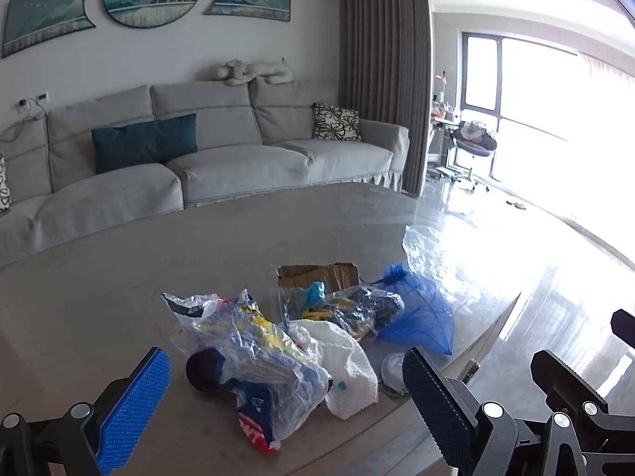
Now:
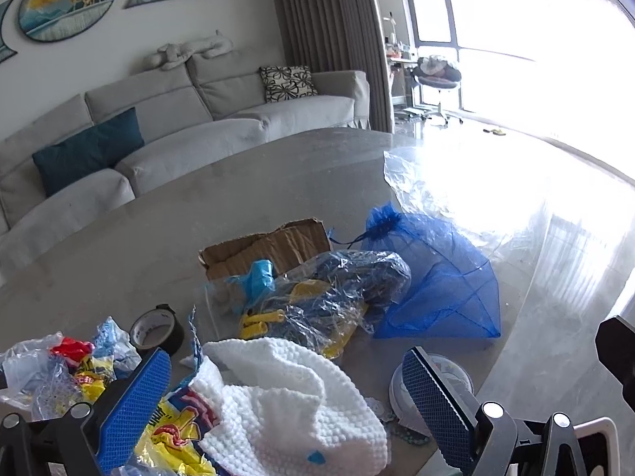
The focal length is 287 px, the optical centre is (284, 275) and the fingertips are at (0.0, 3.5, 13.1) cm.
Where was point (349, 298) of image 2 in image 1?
[368, 312]
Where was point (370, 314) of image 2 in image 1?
[377, 326]
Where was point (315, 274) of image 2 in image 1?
[351, 296]
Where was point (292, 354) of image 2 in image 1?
[338, 331]
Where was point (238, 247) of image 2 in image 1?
[303, 270]
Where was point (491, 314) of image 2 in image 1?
[448, 340]
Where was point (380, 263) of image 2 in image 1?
[388, 298]
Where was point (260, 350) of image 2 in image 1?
[323, 326]
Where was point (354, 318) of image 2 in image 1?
[369, 324]
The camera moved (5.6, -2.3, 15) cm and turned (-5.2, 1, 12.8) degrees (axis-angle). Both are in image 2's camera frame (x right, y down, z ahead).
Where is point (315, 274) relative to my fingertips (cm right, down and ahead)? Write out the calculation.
Same point in image 1: (351, 296)
Lens distortion: small
With the camera's turn undone = (351, 296) rotated by (5.2, -1, -12.8) degrees = (346, 255)
Shift in x = 346 − 315 = 31 px
Pixels from centre = 346 − 284 = 62 px
Depth = (focal length × move right − pixels from centre × move ahead) / shift = (287 × 5.6 − 62 × 15) / 31 = (1607.2 − 930) / 31 = 677.2 / 31 = 21.8 cm
Right of the camera = (x − centre x) × depth / focal length = (315 − 284) × 21.8 / 287 = 2.4 cm
Down from the camera = (y − centre y) × depth / focal length = (274 − 275) × 21.8 / 287 = -0.1 cm
Offset = (right, down, depth) − fingertips = (2.4, -0.1, 21.8) − (0.0, 3.5, 13.1) = (2.4, -3.6, 8.7) cm
If I closed now, would that point be between the fingertips? no
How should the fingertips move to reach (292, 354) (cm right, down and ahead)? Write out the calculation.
Same point in image 1: (338, 331)
Lens distortion: small
With the camera's turn undone = (338, 331) rotated by (5.2, -1, -12.8) degrees = (340, 292)
Shift in y = 292 − 354 = -62 px
Pixels from centre = 292 − 275 = 17 px
Depth = (focal length × move down − pixels from centre × move ahead) / shift = (287 × (-2.3) − 17 × 15) / (-62) = (-660.1 − 255) / (-62) = -915.1 / (-62) = 14.8 cm
Right of the camera = (x − centre x) × depth / focal length = (292 − 284) × 14.8 / 287 = 0.4 cm
Down from the camera = (y − centre y) × depth / focal length = (354 − 275) × 14.8 / 287 = 4.1 cm
Offset = (right, down, depth) − fingertips = (0.4, 4.1, 14.8) − (0.0, 3.5, 13.1) = (0.4, 0.6, 1.7) cm
If I closed now, would that point be between the fingertips? maybe
